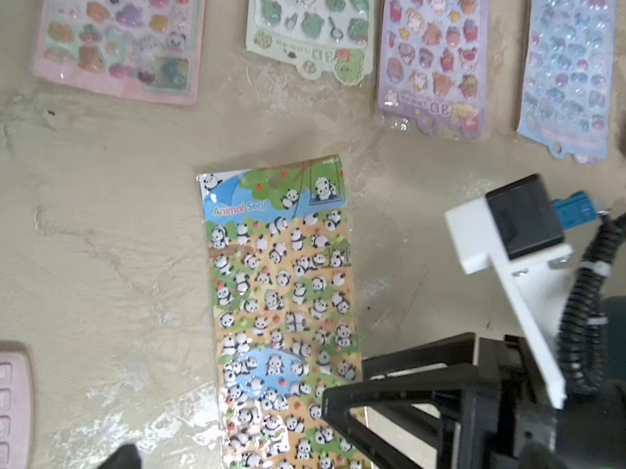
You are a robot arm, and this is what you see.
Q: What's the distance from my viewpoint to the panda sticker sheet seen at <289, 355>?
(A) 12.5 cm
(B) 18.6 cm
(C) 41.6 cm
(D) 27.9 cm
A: D
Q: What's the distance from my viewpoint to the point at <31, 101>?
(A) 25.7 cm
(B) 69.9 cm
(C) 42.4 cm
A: A
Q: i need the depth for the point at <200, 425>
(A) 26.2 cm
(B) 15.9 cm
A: A
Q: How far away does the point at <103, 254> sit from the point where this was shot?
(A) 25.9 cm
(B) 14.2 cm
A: A
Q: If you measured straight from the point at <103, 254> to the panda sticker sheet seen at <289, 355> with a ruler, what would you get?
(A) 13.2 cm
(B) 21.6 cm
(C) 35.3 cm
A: A
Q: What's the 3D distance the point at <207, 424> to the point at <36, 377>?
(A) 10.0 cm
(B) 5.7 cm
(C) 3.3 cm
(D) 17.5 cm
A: A
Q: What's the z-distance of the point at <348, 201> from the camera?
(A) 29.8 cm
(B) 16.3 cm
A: A
